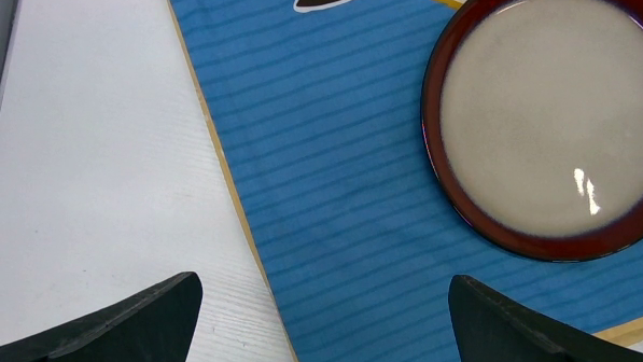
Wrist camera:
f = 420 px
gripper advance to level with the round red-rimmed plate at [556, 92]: 18 centimetres
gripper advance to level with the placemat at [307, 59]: 19 centimetres
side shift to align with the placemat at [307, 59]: 2 centimetres to the left
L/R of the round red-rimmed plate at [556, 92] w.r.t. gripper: right
